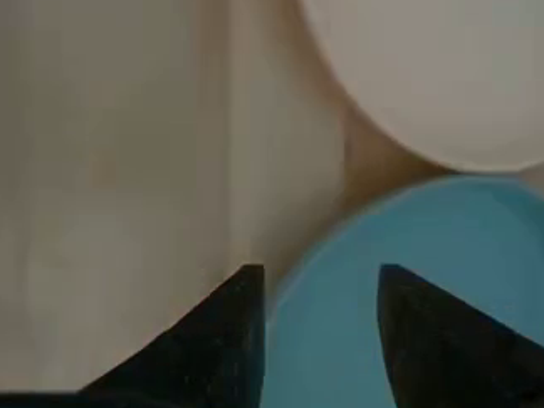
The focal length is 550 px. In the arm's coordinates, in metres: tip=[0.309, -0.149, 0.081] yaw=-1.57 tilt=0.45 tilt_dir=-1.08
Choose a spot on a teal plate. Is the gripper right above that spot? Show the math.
Teal plate: pixel (506, 272)
Where the gripper would land: (210, 220)
Error right in the picture ≈ 0.141 m
Error up in the picture ≈ -0.035 m
Picture right, in the arm's axes = (cos(yaw), sin(yaw)) = (cos(-1.57), sin(-1.57)) = (0.001, -1.000)
Picture up, in the arm's axes = (-sin(yaw), cos(yaw)) = (1.000, 0.001)
Move = error right * picture right + error up * picture up = 0.141 * (0.001, -1.000) + (-0.035) * (1.000, 0.001) = (-0.035, -0.141) m
Target = tip + move = (0.309, -0.149) + (-0.035, -0.141) = (0.274, -0.290) m
Distance to move = sqrt((-0.035)^2 + (-0.141)^2) = 0.145 m
Lined up (within 0.02 m)? 0.145 >= 0.02, so no
